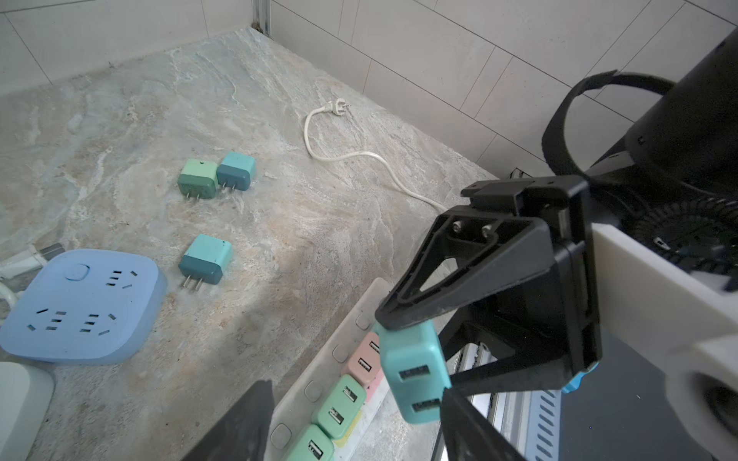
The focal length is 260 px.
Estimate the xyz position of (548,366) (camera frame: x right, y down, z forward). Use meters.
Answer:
(0.096, 0.057, 0.128)

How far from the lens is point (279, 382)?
0.271 m

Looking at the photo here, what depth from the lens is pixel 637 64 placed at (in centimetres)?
42.4

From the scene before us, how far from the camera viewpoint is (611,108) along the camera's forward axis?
46.8 centimetres

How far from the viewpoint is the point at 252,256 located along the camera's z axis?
335 millimetres

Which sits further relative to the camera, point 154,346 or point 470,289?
point 154,346

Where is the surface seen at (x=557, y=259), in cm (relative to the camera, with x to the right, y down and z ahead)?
(8.9, 0.6, 11.4)

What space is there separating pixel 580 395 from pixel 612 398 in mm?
54

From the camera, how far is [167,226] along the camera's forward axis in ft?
1.074

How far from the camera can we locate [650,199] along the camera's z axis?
0.146 m

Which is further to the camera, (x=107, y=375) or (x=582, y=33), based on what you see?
(x=582, y=33)

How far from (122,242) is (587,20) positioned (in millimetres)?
745

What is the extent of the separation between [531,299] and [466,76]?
0.563 m

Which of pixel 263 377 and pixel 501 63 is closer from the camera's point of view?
pixel 263 377

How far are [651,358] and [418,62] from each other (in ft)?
2.056

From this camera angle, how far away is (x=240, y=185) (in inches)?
14.80

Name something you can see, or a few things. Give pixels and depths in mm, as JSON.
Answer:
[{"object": "power strip", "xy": [319, 382], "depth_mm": 252}]

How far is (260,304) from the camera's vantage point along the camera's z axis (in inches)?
12.06
